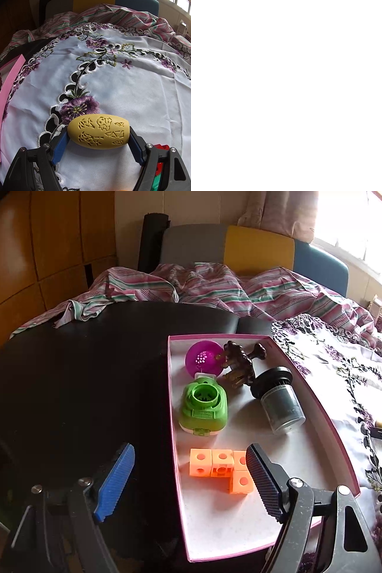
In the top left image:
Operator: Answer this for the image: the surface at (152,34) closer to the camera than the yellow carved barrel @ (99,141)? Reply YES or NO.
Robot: NO
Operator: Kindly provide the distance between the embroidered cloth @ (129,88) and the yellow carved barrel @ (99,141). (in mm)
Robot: 108 mm
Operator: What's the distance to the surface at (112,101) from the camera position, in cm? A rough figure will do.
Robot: 14 cm
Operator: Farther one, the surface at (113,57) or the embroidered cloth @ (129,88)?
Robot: The surface at (113,57)
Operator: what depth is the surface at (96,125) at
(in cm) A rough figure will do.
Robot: 9 cm
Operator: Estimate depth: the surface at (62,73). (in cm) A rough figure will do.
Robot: 17 cm
